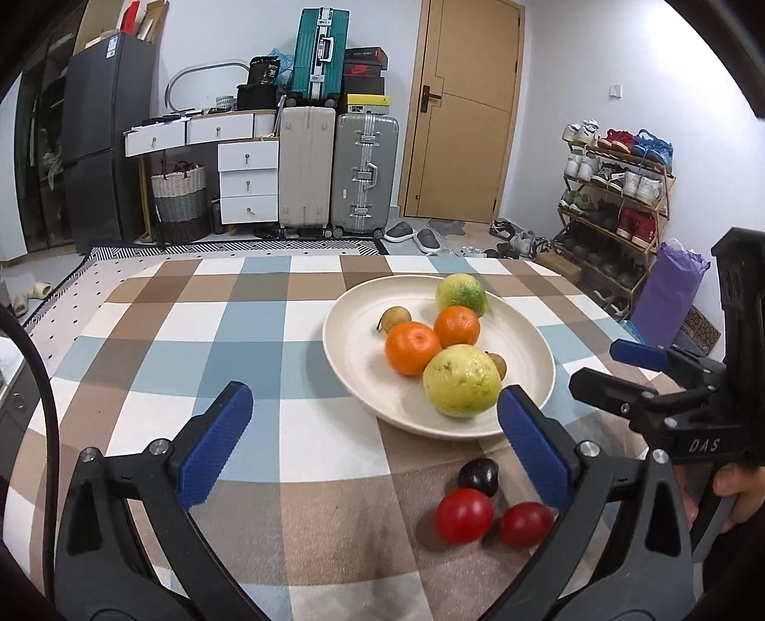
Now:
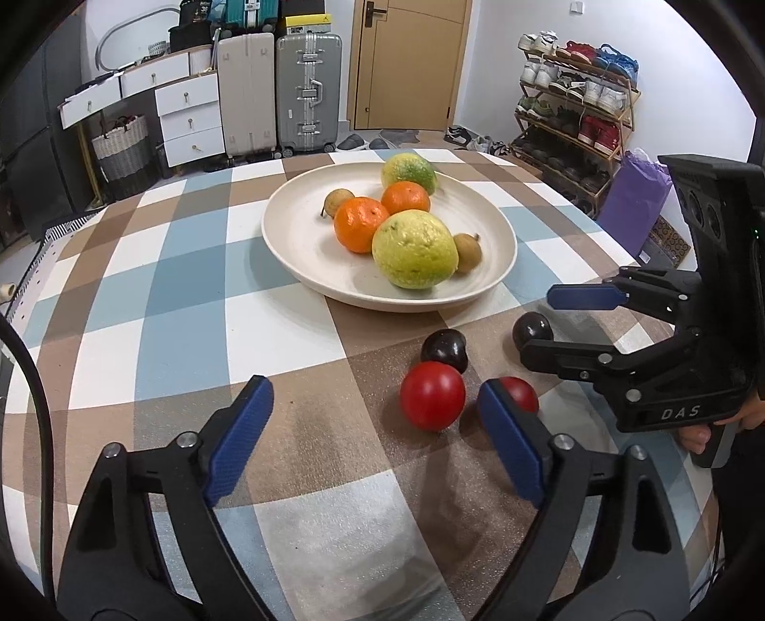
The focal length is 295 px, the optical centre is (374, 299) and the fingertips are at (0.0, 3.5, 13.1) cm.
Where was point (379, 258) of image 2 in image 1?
[433, 395]
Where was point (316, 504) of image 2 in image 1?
[346, 592]
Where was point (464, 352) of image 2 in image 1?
[495, 479]
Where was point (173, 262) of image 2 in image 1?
[228, 348]
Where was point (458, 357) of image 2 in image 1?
[490, 484]
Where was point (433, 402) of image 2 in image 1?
[464, 524]
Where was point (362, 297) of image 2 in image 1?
[411, 426]
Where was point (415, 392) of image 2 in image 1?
[449, 513]
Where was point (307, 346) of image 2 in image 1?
[355, 458]
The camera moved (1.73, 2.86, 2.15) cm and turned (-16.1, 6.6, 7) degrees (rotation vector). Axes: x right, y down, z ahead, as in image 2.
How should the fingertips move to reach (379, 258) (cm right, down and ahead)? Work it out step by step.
Match in image 1: (433, 395)
Lens distortion: too large to triangulate
Depth: about 19.3 cm
Right of the camera = (x - centre x) * depth / focal length = (379 - 374) * 19.3 / 295 = 0.3 cm
Down from the camera = (y - centre y) * depth / focal length = (258 - 299) * 19.3 / 295 = -2.7 cm
Offset = (right, down, depth) - fingertips = (0.3, -2.7, 19.3) - (0.0, 3.5, 13.1) = (0.3, -6.2, 6.2) cm
Would closing now pinch that exact spot? no
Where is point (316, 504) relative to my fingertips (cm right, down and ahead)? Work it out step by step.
Match in image 1: (346, 592)
Lens distortion: too large to triangulate
Depth: about 11.6 cm
Right of the camera: about -2.8 cm
Down from the camera: about 10.0 cm
Offset = (right, down, depth) - fingertips = (-2.8, 10.0, 11.6) - (0.0, 3.5, 13.1) = (-2.8, 6.5, -1.5) cm
Would closing now pinch that exact spot? no
